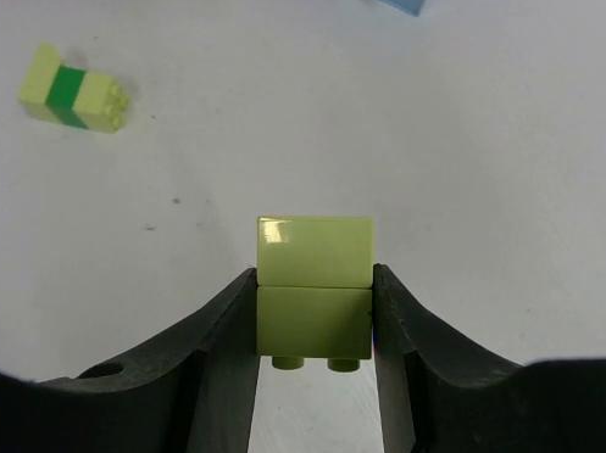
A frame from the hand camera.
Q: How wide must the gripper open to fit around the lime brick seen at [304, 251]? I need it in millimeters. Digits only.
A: 19
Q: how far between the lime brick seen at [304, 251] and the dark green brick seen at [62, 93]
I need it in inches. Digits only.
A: 11.2
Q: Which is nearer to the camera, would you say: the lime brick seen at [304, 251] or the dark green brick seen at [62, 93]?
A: lime brick
